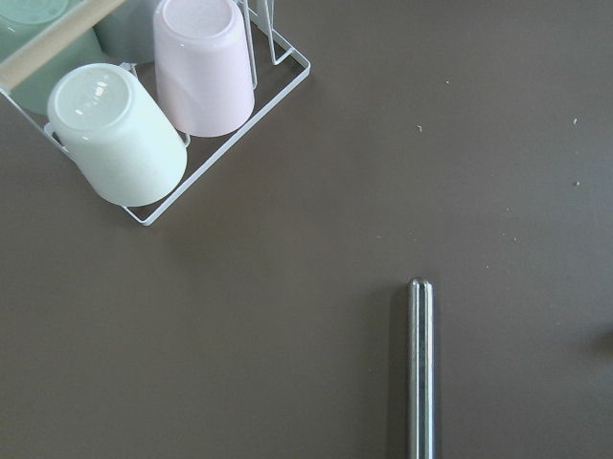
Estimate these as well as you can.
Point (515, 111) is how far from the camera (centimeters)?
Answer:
47.8 cm.
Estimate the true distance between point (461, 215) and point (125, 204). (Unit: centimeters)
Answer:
31.3 cm.
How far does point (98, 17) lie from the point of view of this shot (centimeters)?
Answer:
26.8 cm.
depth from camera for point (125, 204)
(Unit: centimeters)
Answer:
33.0 cm.
